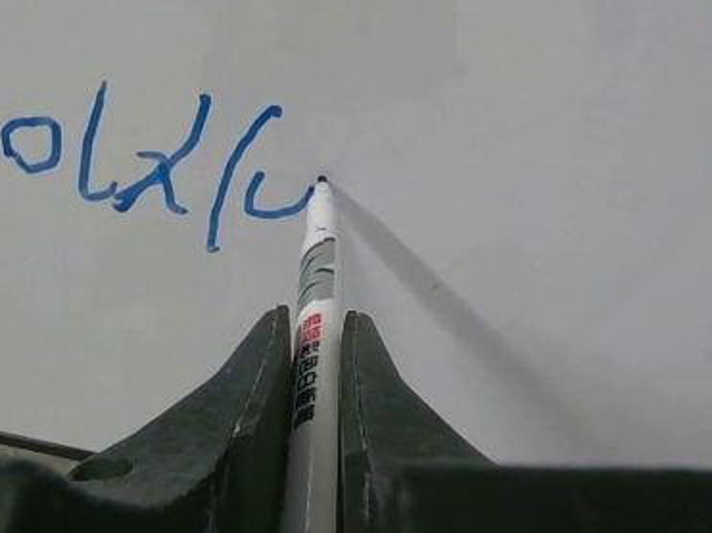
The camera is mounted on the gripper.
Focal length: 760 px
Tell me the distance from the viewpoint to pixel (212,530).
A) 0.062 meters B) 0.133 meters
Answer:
A
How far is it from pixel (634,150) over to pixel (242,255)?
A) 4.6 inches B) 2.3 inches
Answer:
A
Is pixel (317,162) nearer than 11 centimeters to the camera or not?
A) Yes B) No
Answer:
B
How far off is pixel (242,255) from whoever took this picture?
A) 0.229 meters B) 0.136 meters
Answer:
A
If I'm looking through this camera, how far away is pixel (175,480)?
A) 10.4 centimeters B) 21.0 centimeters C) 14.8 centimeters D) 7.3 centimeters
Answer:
D
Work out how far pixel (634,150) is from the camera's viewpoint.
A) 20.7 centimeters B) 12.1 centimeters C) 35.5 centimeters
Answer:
A
